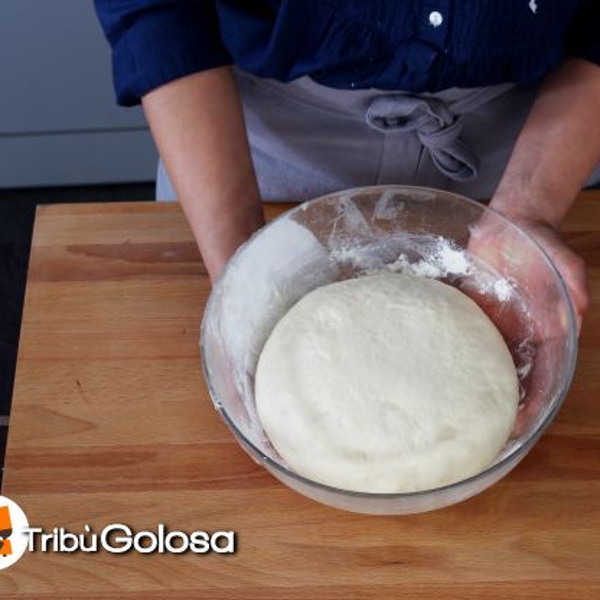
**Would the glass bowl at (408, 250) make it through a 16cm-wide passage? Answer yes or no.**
no

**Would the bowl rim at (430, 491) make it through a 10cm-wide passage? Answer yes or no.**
no

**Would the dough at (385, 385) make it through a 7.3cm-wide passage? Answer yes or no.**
no

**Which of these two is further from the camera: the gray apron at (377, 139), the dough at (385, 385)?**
The farther one is the gray apron.

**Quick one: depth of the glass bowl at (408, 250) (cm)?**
Somewhere near 113.1cm.

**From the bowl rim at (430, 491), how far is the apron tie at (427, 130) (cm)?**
Straight line: 38.4cm.

